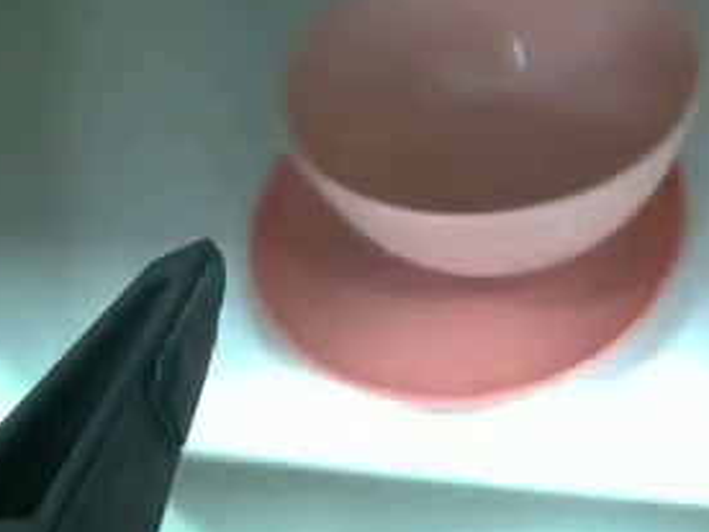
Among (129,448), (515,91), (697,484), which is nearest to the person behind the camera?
(129,448)

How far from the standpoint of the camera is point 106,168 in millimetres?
384

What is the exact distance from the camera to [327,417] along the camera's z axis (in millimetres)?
292

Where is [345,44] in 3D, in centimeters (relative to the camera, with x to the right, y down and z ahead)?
(-0.2, -7.8, 30.6)

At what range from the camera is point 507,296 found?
0.28 m

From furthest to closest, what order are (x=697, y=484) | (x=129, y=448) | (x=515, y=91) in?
(x=515, y=91)
(x=697, y=484)
(x=129, y=448)

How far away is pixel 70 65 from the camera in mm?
425

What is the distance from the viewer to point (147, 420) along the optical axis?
9.8 cm

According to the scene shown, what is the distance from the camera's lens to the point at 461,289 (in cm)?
28.4

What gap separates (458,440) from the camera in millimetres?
273

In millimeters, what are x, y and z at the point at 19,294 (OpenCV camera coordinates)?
(-130, 12, 354)

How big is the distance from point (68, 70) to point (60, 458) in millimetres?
366

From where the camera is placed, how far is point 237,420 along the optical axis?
303mm

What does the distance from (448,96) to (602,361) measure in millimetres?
125

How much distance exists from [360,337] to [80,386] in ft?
0.64

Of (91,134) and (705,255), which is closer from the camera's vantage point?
(705,255)

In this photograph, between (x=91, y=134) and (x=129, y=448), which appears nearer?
(x=129, y=448)

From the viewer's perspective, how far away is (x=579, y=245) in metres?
0.26

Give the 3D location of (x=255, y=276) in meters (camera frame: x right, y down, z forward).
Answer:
(-0.034, 0.005, 0.313)

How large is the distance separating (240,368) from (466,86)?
13.8 centimetres

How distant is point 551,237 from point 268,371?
4.62 inches

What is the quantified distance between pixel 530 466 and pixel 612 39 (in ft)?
0.49
